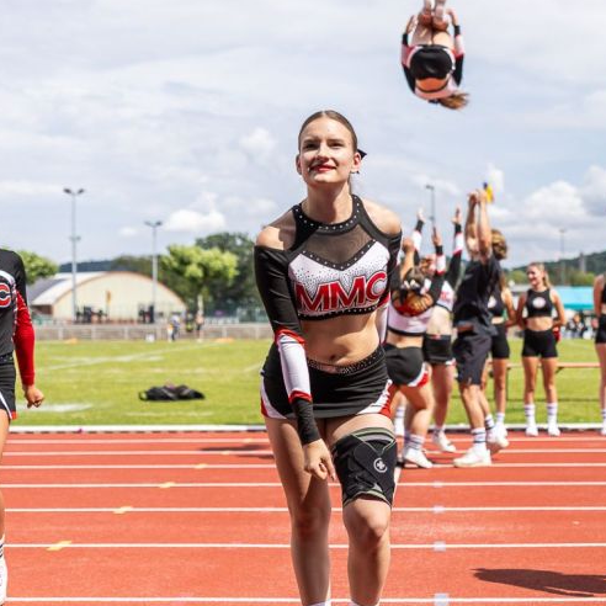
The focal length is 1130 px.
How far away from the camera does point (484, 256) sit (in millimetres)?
10588

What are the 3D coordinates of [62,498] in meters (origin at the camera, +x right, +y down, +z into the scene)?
(-2.06, 1.67, 9.67)

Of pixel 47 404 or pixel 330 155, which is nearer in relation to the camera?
pixel 330 155

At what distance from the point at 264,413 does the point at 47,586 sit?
256 centimetres

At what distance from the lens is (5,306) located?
6.05m

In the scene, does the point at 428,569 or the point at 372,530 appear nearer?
the point at 372,530

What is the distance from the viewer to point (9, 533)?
8.06 meters

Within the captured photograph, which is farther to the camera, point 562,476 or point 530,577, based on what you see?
point 562,476

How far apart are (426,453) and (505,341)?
1853 millimetres

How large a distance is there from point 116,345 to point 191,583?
49.7 metres

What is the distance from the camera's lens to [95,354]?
43.6 metres

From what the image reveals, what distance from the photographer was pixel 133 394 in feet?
71.1

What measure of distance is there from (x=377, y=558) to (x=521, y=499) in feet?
17.0

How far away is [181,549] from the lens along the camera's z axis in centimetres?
736

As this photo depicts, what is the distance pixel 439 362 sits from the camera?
11.4 m

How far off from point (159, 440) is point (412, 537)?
22.3 ft

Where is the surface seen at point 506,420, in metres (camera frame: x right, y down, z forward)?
(2.90, 1.67, 15.90)

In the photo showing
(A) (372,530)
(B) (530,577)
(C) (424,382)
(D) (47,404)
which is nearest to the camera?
(A) (372,530)

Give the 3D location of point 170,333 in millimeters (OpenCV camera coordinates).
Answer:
(-7719, 1766, 65998)

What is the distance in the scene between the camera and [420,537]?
7.59 m

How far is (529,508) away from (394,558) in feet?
7.22

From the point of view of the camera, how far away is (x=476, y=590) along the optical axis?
19.8 feet

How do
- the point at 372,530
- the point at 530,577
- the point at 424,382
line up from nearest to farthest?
the point at 372,530 < the point at 530,577 < the point at 424,382
